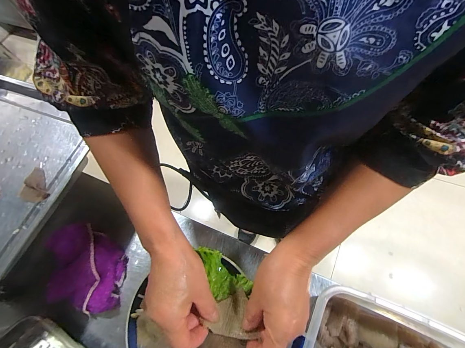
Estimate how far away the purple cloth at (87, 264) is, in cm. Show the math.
Endpoints: (87, 223), (87, 315)
True span ≈ 15.5 cm
Span in pixels = 315 - 223 = 92 px
Focal length ≈ 240 px
Depth = focal length * true span / span in pixels = 240 * 15.5 / 92 = 40.4 cm
